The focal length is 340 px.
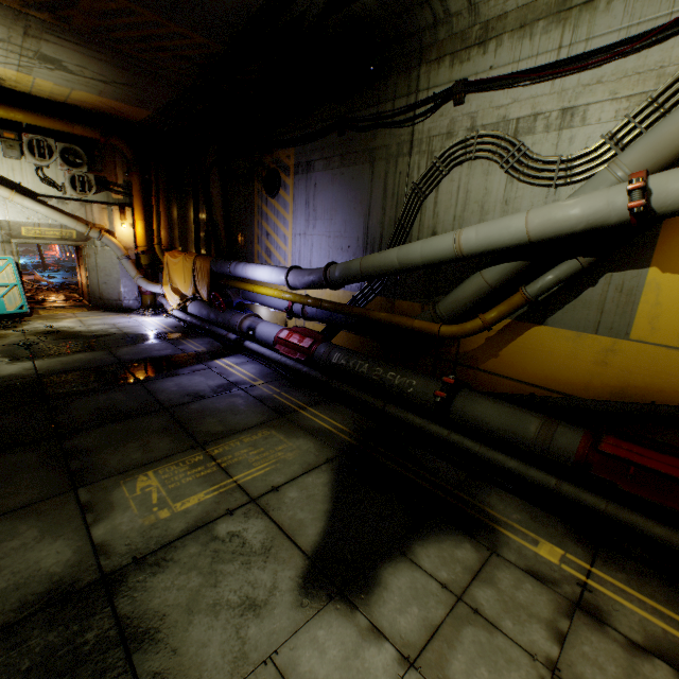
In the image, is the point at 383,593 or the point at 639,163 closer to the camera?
the point at 383,593

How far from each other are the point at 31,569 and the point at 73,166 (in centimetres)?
1380

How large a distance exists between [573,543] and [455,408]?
2240 mm

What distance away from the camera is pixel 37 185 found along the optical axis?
11.8 m

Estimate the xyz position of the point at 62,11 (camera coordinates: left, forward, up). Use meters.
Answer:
(5.49, 6.72, 6.50)

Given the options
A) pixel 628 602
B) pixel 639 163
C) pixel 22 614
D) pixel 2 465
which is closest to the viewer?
pixel 22 614

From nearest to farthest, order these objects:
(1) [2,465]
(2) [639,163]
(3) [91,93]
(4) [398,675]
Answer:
(4) [398,675] → (2) [639,163] → (1) [2,465] → (3) [91,93]

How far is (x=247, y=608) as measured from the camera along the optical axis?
2.84 meters

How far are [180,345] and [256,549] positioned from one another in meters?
7.66

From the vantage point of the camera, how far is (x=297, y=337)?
8.51 meters

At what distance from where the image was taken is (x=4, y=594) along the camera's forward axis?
2.83m

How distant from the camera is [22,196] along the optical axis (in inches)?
441

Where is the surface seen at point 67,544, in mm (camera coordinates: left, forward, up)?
(2657, 3314, -2004)

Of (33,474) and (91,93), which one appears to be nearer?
(33,474)

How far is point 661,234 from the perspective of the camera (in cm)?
448

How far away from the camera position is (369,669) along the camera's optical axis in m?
2.48

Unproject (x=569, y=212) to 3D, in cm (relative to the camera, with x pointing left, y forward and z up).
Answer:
(-281, 416, 155)

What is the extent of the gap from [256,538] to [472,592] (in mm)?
2140

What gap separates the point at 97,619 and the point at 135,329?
396 inches

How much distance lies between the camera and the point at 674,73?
166 inches

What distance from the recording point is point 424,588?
3117 millimetres

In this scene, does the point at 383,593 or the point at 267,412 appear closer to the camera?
the point at 383,593

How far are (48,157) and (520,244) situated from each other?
14706 mm
